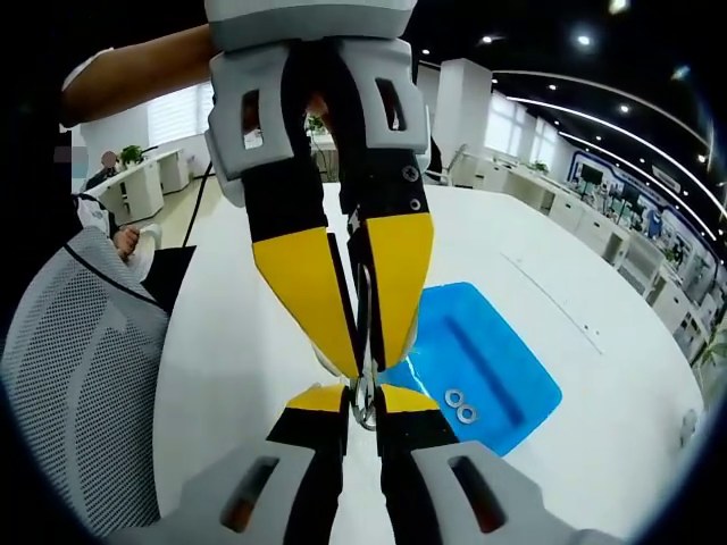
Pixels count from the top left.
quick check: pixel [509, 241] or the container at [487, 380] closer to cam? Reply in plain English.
Between pixel [509, 241] and the container at [487, 380], the one more in the foreground is the container at [487, 380].
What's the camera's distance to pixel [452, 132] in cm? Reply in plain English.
The distance between the lens and pixel [452, 132] is 332.5 cm.
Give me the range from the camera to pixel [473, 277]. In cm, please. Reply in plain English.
Pixel [473, 277] is at a depth of 35.7 cm.
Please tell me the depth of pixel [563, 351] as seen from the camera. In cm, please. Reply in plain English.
The distance from the camera to pixel [563, 351] is 23.8 cm.
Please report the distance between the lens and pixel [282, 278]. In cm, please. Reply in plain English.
The depth of pixel [282, 278] is 6.1 cm.
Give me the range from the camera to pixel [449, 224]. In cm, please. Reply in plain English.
Seen from the camera, pixel [449, 224] lies at a depth of 51.9 cm.
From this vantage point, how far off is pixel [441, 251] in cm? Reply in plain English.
The distance between the lens and pixel [441, 251] is 41.0 cm.
